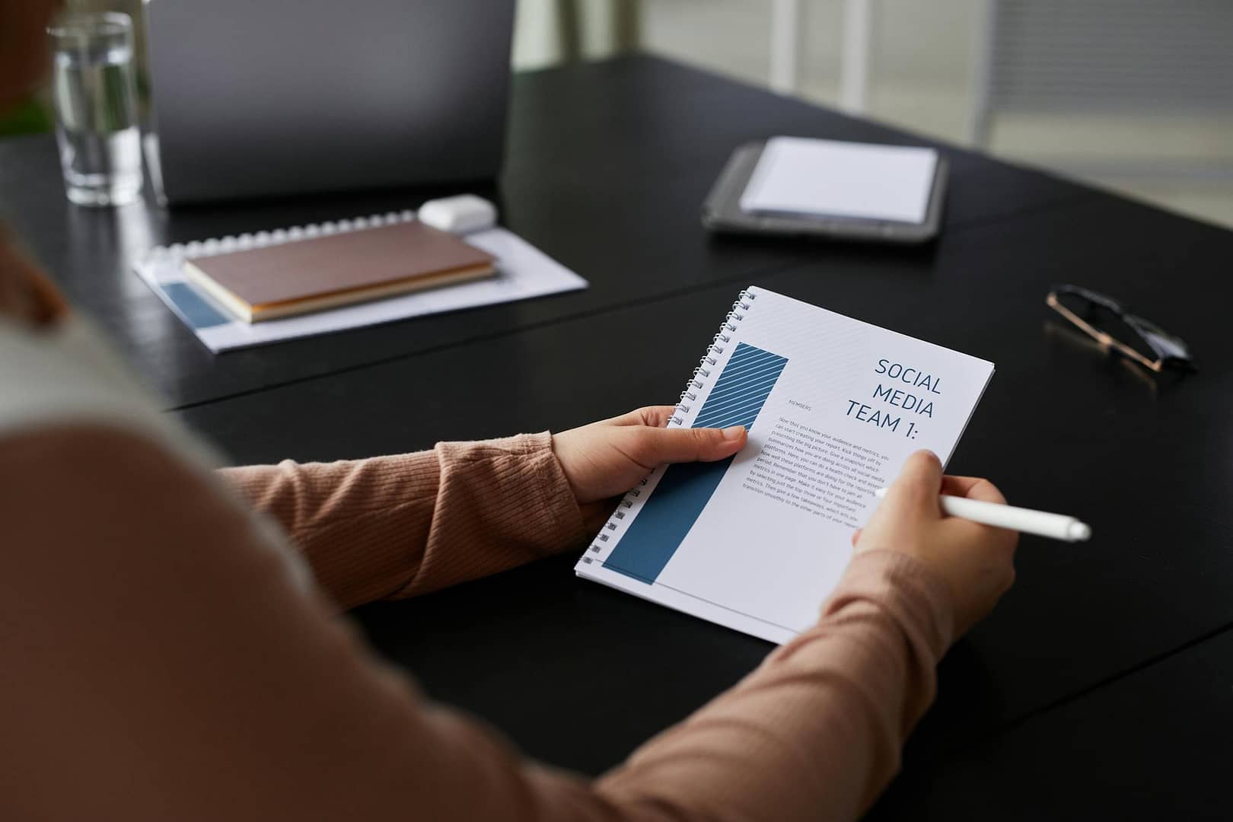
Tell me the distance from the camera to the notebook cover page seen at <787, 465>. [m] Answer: 1.13
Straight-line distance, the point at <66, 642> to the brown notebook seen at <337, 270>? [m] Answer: 0.70
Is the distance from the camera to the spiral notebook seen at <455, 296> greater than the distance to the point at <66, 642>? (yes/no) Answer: Yes.
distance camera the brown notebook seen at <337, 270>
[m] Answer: 1.47
